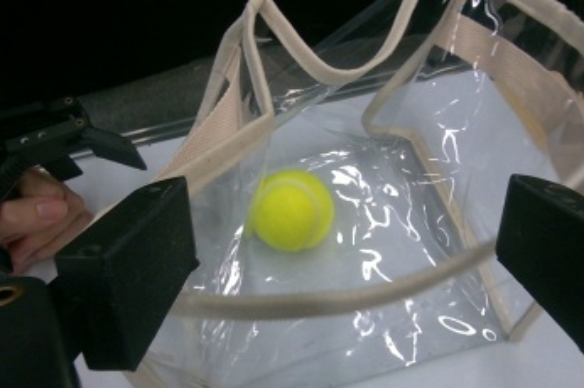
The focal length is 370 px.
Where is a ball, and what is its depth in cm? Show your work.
Position in the image: (292, 208)
Edge pixels: (255, 192), (329, 229)
Size in the image = √((329 − 255)² + (229 − 192)²) = 83 px
Real size ≈ 6.6 cm
Depth = focal length × real size ÷ size in the image = 370 × 6.6 ÷ 83 = 29.4 cm
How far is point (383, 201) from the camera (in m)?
0.341
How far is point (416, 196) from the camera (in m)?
0.342
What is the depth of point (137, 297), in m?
0.069
